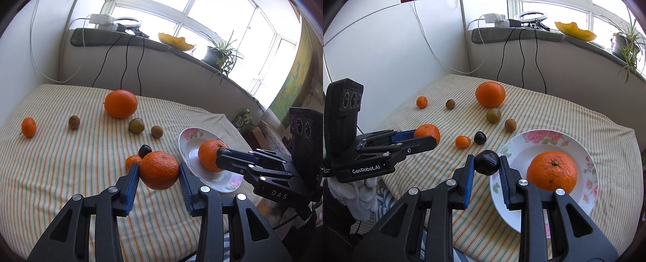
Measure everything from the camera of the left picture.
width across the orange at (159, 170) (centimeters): 3.2
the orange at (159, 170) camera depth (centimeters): 9.2
